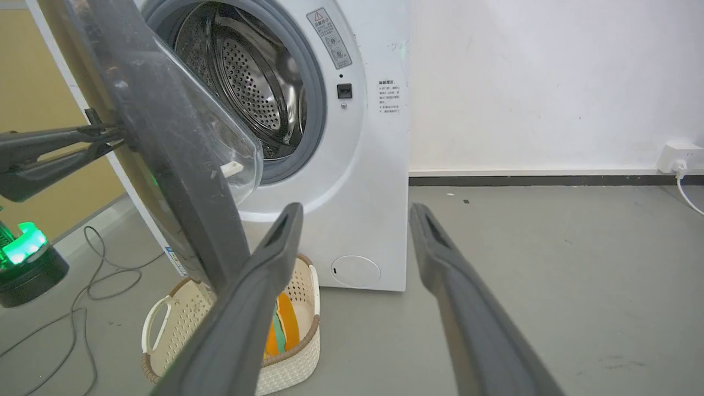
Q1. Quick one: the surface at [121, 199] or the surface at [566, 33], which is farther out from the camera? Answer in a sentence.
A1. That would be the surface at [121, 199].

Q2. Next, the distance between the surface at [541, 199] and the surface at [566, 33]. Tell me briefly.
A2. Roughly 0.513 metres.

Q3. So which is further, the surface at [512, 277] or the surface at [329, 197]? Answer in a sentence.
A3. The surface at [512, 277] is farther.

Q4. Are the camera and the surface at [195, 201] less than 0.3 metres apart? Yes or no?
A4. Yes.

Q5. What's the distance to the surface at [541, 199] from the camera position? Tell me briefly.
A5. Roughly 0.917 metres from the viewpoint.

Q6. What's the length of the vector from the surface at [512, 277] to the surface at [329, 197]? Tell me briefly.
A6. roughly 0.517 metres

